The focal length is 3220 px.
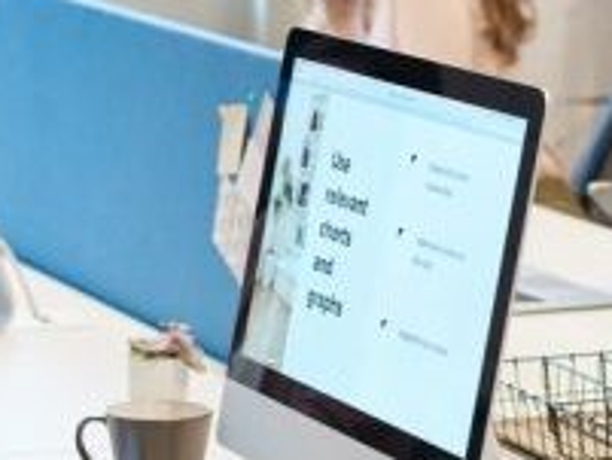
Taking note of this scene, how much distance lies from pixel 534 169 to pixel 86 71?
162cm

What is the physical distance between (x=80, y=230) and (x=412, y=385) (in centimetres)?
147

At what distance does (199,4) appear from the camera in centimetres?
536

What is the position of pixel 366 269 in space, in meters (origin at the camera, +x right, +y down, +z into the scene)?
(0.04, 0.03, 2.34)

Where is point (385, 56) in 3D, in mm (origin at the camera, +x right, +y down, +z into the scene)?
(57, -126, 2345)

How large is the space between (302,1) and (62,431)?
6.56 ft

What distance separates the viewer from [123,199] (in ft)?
11.7

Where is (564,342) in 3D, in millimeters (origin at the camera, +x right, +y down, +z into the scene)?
(266, 116, 3315)

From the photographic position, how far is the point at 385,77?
7.70ft

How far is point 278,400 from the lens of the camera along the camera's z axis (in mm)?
2465

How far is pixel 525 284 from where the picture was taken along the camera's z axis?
3.63 meters

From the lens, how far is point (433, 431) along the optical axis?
224cm

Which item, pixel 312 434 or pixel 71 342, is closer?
pixel 312 434

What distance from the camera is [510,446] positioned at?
2813 mm

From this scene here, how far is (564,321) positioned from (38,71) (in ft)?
2.58

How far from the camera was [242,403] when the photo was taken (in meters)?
2.53

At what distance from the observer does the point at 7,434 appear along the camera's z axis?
2.92 metres

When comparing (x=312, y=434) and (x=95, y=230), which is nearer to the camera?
(x=312, y=434)

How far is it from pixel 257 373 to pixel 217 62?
856 mm

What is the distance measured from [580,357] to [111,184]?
2.20ft
